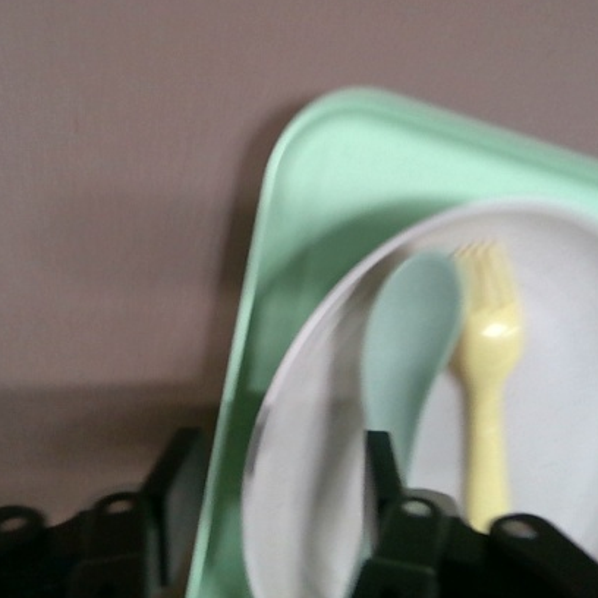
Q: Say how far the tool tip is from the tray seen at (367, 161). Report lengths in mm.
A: 110 mm
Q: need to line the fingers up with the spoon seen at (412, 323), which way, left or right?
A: Right
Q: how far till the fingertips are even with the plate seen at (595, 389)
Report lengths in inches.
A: 3 in
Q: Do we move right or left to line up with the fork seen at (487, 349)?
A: Right
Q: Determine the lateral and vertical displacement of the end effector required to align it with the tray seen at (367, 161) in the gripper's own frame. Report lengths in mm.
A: 28 mm to the right; 96 mm up
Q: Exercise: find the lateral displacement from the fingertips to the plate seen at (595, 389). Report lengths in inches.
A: 5 in to the right
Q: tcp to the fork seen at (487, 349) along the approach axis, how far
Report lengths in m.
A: 0.04 m
